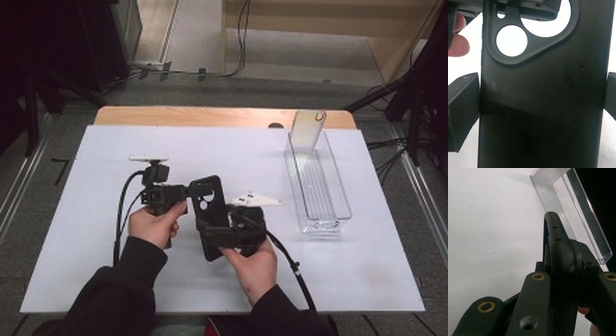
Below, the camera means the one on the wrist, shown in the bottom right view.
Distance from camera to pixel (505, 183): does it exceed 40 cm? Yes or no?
No.
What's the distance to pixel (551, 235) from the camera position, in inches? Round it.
4 in.
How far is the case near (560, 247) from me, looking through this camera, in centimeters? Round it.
8 cm.
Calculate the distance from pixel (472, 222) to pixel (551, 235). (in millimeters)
146 mm.
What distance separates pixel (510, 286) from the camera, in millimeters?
214 mm.
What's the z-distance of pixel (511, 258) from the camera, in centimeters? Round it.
23 cm.
